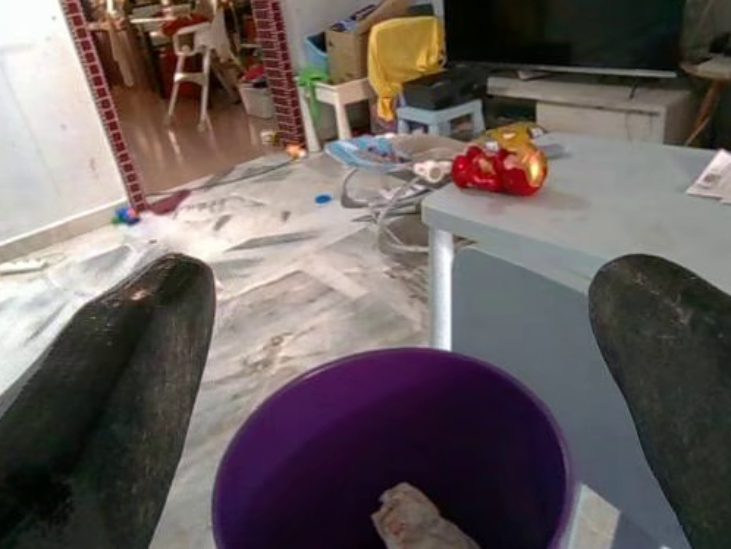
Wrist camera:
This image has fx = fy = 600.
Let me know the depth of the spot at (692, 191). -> 106.6 centimeters
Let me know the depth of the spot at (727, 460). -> 7.3 centimeters
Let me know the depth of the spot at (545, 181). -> 119.3 centimeters
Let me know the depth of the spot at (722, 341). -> 7.0 centimeters
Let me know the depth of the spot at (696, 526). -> 8.2 centimeters
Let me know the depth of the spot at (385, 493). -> 63.0 centimeters
